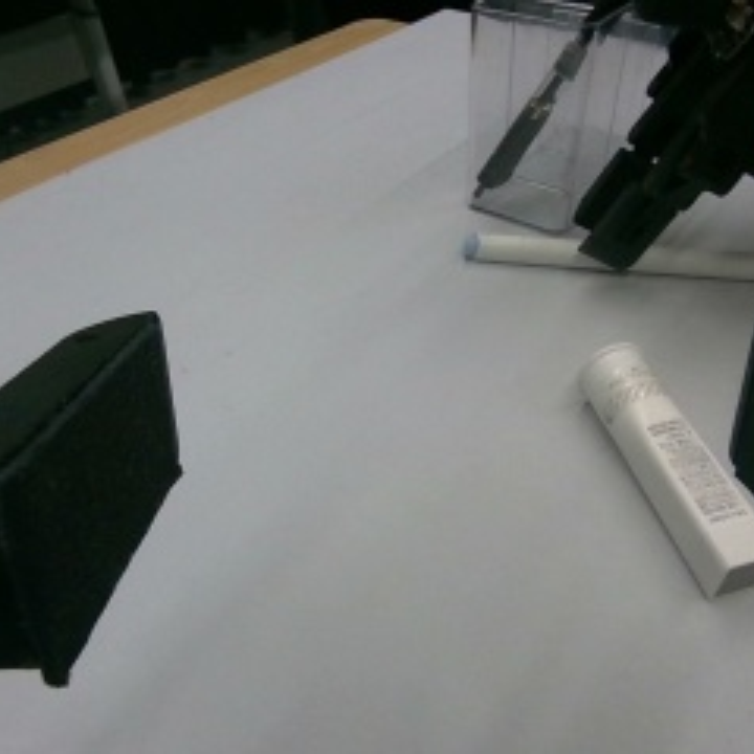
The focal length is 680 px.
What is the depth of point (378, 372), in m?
0.28
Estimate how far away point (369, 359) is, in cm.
28.6
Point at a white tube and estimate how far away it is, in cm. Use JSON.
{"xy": [730, 551], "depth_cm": 19.0}
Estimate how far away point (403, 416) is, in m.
0.26
